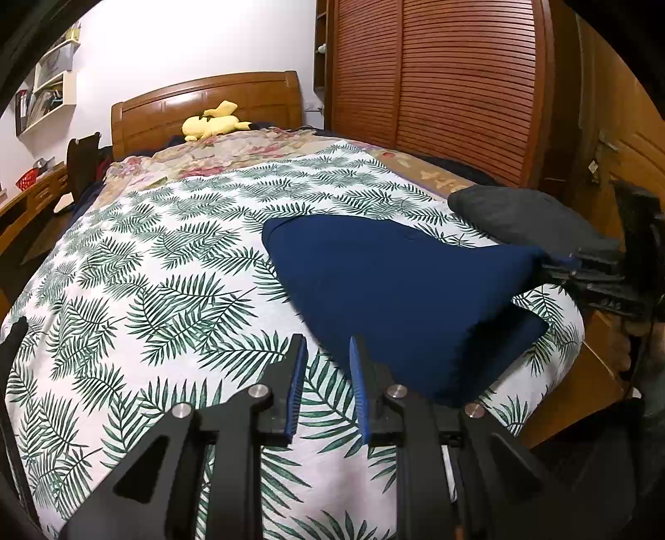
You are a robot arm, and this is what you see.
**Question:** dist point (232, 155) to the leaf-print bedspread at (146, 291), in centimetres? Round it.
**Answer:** Just about 103 cm.

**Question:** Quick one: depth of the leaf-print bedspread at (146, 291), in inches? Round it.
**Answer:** I'd say 13 in.

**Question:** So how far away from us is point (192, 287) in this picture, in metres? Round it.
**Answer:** 0.34 m.

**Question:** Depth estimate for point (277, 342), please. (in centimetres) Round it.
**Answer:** 26 cm, roughly.

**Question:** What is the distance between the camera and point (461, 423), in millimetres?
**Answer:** The depth is 65 mm.

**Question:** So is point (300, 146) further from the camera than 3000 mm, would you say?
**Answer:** nope

